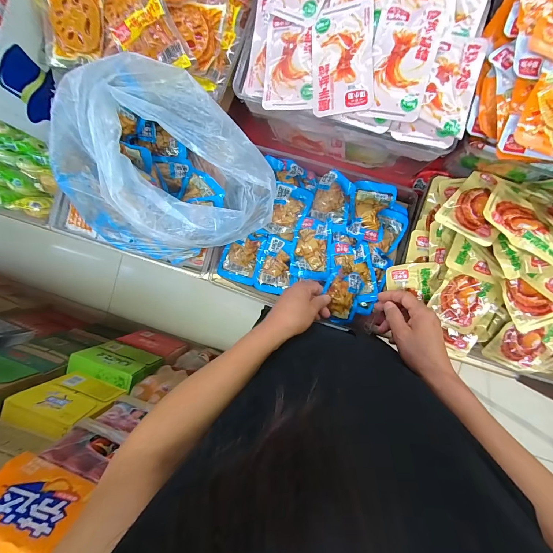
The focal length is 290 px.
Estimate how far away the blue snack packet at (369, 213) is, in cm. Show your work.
Edge pixels: (376, 182), (369, 241)
Real size ≈ 9.6 cm
Size in pixels = sqrt((376 - 369)^2 + (241 - 182)^2) = 59 px
Distance = focal length * real size / size in pixels = 290 * 9.6 / 59 = 47.2 cm
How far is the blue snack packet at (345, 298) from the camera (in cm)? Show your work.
Edge pixels: (341, 268), (341, 321)
Real size ≈ 8.8 cm
Size in pixels = 321 - 268 = 53 px
Distance = focal length * real size / size in pixels = 290 * 8.8 / 53 = 48.2 cm
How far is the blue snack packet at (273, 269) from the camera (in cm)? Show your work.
Edge pixels: (279, 238), (269, 293)
Real size ≈ 10.2 cm
Size in pixels = sqrt((279 - 269)^2 + (293 - 238)^2) = 56 px
Distance = focal length * real size / size in pixels = 290 * 10.2 / 56 = 52.8 cm
